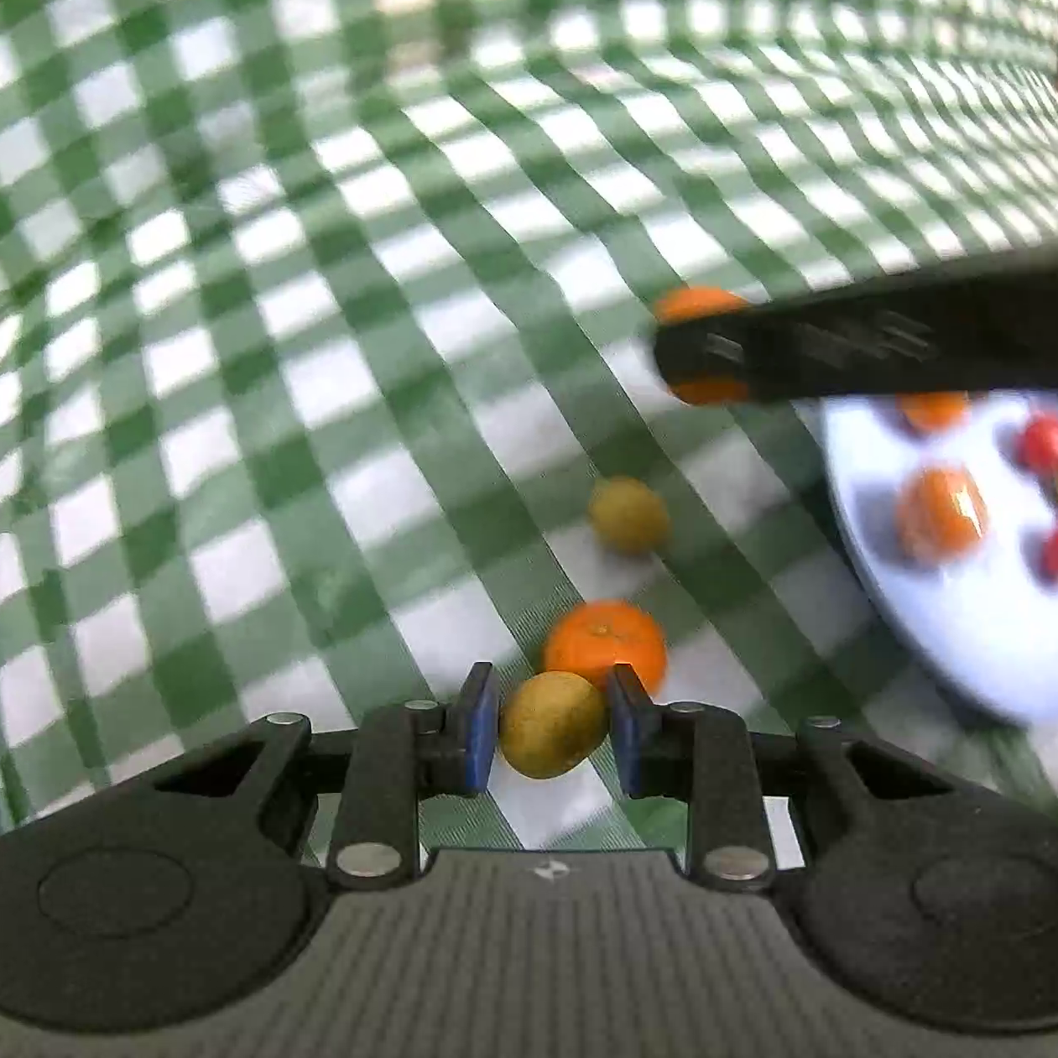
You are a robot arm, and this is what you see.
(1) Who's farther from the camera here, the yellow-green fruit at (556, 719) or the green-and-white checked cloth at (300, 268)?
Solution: green-and-white checked cloth
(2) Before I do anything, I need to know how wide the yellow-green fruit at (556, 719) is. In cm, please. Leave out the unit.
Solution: 2.6
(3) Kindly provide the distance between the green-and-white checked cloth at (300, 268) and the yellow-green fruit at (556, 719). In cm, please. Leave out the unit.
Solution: 24.6
